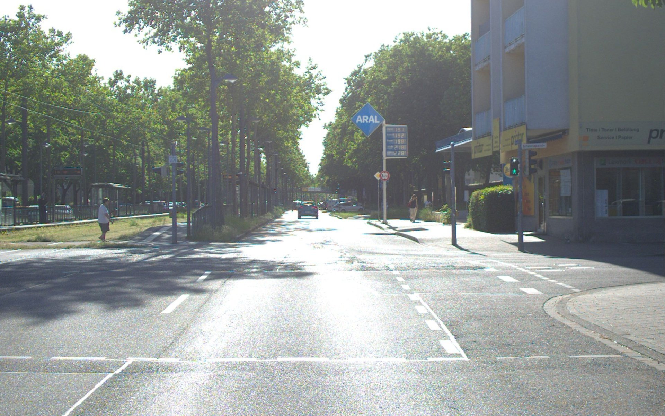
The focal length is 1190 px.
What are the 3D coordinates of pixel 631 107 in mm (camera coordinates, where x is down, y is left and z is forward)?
(-3128, -9876, 38887)

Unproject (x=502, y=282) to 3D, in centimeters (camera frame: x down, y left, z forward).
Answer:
(140, -309, 2131)

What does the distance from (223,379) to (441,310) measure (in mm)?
6362

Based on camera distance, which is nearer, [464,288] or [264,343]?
[264,343]

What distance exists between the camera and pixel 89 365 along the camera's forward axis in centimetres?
1064

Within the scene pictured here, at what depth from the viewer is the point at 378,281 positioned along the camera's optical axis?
21.5 m

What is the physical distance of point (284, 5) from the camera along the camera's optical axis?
161ft

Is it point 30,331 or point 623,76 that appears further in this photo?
point 623,76

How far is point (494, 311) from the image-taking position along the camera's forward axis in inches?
621

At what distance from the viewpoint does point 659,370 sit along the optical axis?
10.4 metres

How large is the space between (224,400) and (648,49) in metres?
32.6

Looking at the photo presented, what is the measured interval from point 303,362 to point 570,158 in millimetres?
32703

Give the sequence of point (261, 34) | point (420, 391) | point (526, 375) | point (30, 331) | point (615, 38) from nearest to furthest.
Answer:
point (420, 391)
point (526, 375)
point (30, 331)
point (615, 38)
point (261, 34)

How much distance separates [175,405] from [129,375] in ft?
5.12

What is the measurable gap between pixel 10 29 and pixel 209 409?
53.5 meters

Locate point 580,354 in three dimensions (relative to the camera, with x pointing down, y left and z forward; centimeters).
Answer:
(146, -244, 1155)

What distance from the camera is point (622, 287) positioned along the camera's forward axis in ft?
66.8

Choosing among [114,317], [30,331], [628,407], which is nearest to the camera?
[628,407]

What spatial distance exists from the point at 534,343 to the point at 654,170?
1169 inches

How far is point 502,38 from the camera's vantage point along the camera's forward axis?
4572 cm

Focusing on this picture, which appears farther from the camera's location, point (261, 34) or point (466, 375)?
point (261, 34)

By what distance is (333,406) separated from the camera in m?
8.82

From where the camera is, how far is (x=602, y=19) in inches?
1529
